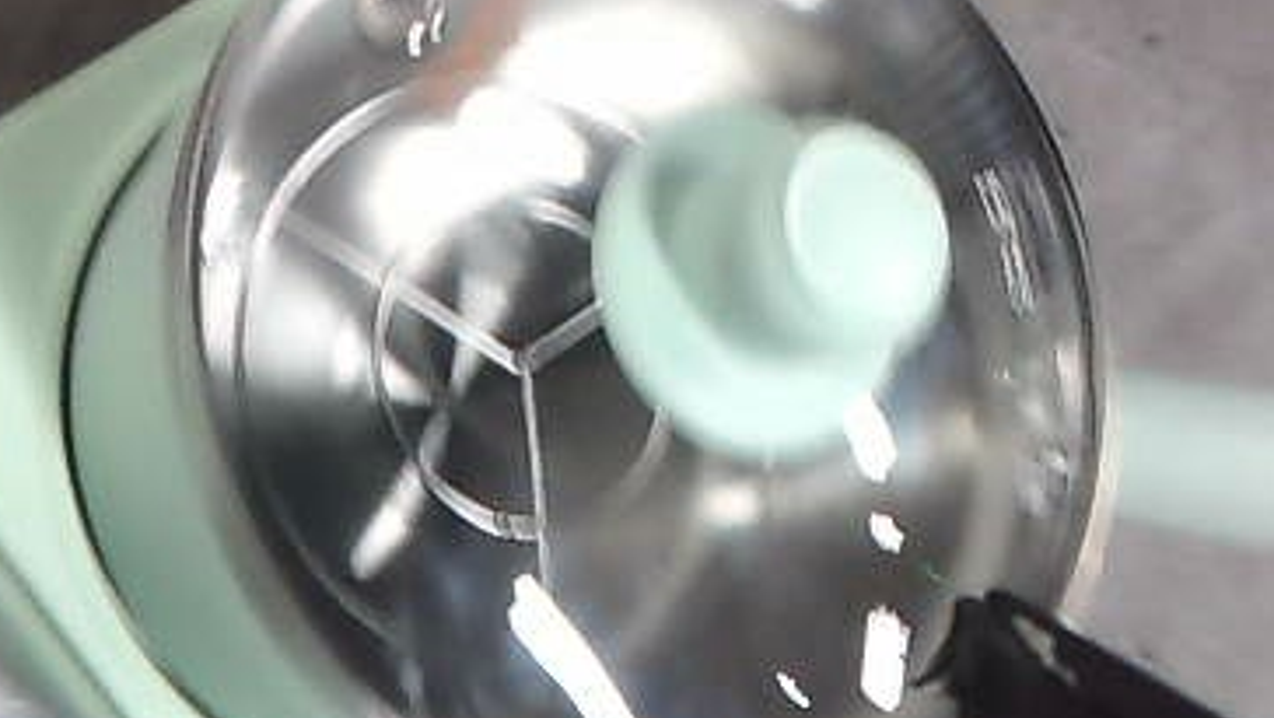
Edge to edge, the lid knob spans 1.8 inches.
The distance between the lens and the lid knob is 8.0 inches.
